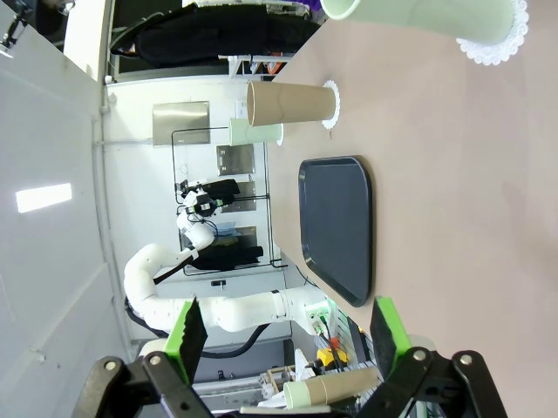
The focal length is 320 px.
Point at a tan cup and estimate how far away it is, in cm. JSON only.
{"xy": [274, 102], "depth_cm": 53.0}
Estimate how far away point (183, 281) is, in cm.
415.0
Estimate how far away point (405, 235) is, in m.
0.401
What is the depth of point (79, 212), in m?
3.028
